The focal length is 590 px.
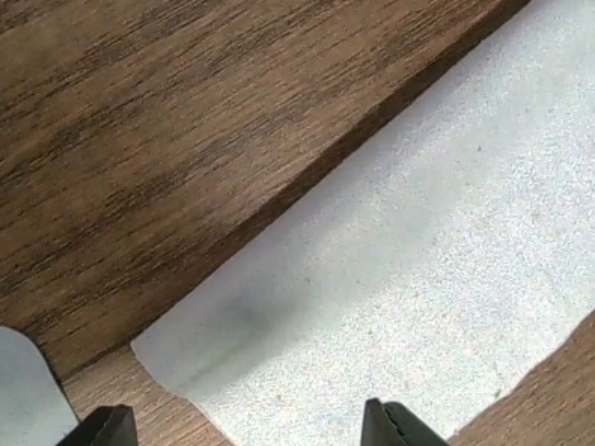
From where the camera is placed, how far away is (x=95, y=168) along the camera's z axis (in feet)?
0.337

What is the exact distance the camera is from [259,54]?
0.353ft

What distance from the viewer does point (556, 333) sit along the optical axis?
0.465ft

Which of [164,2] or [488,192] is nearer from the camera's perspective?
[164,2]

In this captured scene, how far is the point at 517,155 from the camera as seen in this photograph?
0.128 metres

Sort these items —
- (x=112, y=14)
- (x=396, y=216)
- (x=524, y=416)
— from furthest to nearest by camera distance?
(x=524, y=416) → (x=396, y=216) → (x=112, y=14)

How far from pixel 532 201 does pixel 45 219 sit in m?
0.100

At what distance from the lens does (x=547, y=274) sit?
0.452 ft

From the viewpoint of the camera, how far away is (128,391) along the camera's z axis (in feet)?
0.373

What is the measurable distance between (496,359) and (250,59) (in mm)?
87

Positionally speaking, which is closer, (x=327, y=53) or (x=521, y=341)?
(x=327, y=53)

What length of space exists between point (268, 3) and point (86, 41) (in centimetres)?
3.3

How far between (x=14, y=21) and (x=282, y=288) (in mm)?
68

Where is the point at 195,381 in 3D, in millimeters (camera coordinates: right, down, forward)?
(-20, 31, 115)

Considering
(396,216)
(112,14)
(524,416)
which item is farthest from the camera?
(524,416)

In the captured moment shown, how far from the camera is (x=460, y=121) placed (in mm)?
120

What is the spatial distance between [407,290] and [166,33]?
71 mm

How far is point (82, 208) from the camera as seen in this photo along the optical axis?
0.103 m

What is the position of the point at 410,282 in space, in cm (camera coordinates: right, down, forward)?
(2.4, 1.3, 12.7)

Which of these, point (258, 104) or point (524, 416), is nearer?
point (258, 104)

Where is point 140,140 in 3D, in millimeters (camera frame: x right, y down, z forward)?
(-28, -15, 104)

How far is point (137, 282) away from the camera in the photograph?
11.0cm

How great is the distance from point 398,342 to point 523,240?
3.6 centimetres
